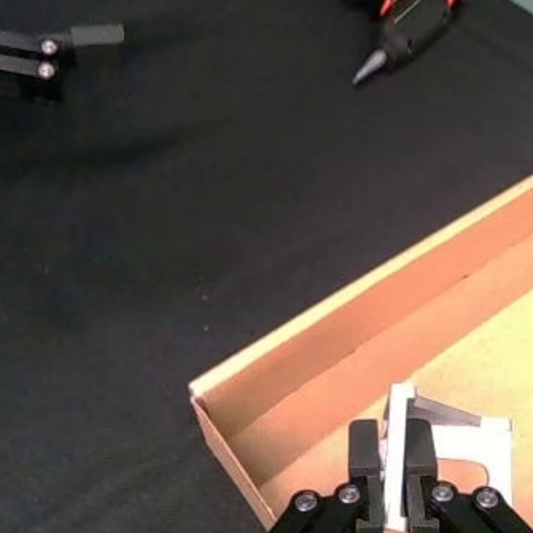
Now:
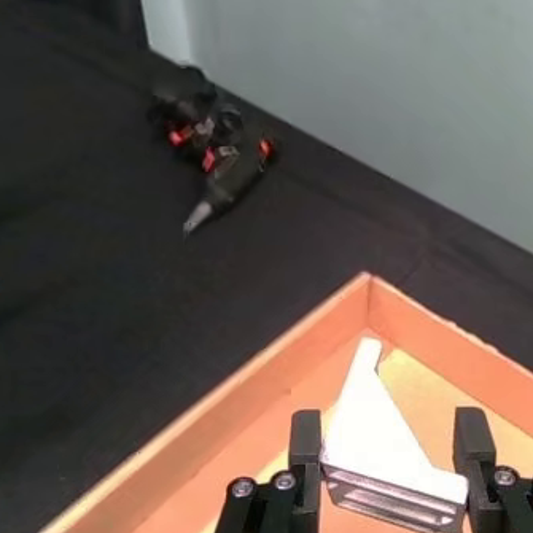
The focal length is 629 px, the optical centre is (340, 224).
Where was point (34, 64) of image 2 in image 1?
out of view
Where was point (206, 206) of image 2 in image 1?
[380, 55]
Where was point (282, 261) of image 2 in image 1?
[463, 130]
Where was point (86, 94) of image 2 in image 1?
out of view
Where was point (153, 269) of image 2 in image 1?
[316, 119]
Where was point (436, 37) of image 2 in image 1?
out of view
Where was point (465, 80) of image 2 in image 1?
out of view
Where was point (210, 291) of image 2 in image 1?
[379, 152]
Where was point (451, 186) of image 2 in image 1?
out of view
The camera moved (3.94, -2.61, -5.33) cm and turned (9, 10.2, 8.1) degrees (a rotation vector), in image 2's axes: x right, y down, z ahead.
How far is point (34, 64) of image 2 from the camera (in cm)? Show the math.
Match in image 1: out of view, so can't triangulate
Depth ~ 60.0 cm
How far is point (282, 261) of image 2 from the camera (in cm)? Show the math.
Match in image 1: (463, 130)
Lens distortion: small
Without the rotation = (463, 130) rotated by (-9, -10.2, -8.1) degrees = (342, 222)
Parallax in x = 342 - 282 = 60 px
Pixels from centre = 342 - 340 = 2 px
Depth = (focal length * move right - pixels from centre * move ahead) / parallax = (629 * 3.94 - 2 * (-5.33)) / 60 = (2478.26 - (-10.66)) / 60 = 2488.92 / 60 = 41.5 cm
